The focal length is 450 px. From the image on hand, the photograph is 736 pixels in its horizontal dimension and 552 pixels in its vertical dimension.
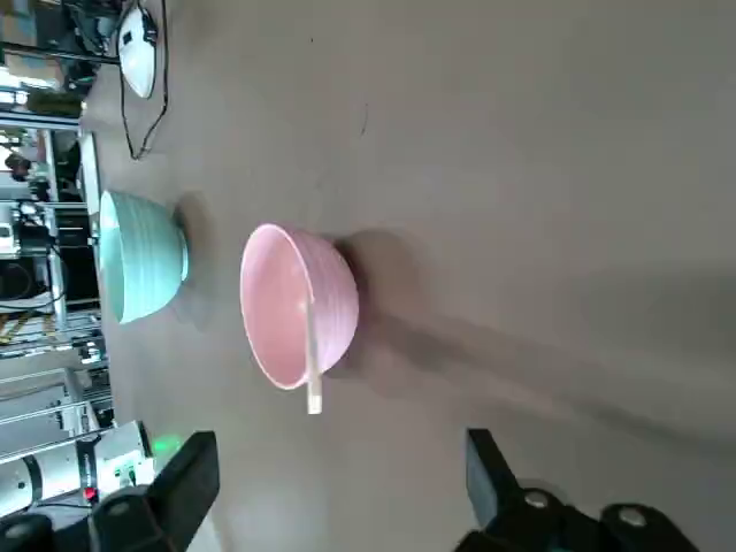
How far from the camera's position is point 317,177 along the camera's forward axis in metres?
0.36

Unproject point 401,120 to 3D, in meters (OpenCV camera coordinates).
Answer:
(0.020, -0.099, 0.278)

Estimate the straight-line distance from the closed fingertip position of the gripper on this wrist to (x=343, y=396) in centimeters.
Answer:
21.4

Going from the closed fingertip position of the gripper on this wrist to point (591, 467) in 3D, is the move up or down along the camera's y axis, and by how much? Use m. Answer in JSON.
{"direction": "down", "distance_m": 0.032}

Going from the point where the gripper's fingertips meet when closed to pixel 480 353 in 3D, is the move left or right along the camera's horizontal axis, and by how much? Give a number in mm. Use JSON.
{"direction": "right", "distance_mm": 70}

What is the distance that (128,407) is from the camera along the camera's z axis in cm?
139.7

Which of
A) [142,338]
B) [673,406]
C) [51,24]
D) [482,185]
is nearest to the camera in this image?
[673,406]

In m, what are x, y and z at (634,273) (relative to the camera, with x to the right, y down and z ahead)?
(0.108, -0.002, 0.180)

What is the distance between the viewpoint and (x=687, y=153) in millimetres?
161

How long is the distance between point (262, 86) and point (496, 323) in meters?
0.33

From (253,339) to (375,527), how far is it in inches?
6.95

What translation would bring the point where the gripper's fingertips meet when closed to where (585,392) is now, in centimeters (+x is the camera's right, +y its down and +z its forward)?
(10.7, -0.2, 4.6)

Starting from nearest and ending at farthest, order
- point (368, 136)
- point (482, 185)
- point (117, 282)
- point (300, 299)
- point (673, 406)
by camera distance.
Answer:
point (673, 406) < point (482, 185) < point (368, 136) < point (300, 299) < point (117, 282)

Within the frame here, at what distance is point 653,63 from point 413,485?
0.900ft

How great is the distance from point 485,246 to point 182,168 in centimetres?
56.6

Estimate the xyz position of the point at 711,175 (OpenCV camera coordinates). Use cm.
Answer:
(12.1, -3.6, 15.6)

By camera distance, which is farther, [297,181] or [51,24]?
[51,24]

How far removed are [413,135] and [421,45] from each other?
5.1 centimetres

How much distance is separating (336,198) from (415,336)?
0.13 meters

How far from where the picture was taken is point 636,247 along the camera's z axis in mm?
178

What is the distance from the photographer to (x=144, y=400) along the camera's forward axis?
1135 millimetres

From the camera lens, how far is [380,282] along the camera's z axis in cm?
31.2

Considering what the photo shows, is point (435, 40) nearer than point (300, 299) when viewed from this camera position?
Yes

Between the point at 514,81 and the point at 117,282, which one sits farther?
the point at 117,282

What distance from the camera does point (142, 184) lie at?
896mm

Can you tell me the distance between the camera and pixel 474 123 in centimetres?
23.5

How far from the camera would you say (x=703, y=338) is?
0.16 m
